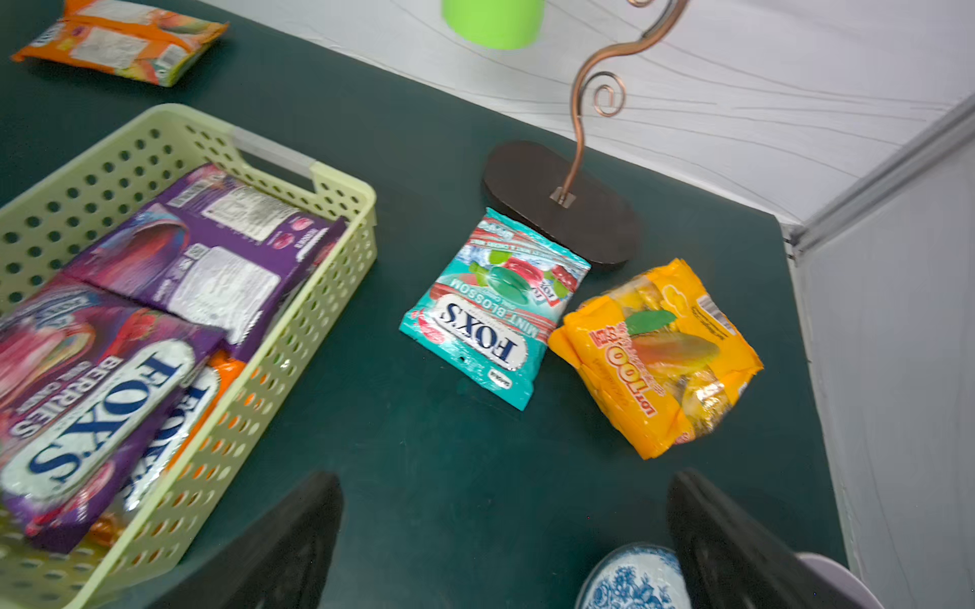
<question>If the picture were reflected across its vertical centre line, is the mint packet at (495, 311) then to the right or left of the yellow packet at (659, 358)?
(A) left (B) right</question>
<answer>B</answer>
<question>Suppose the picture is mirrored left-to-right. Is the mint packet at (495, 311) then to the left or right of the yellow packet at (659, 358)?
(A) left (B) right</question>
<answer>B</answer>
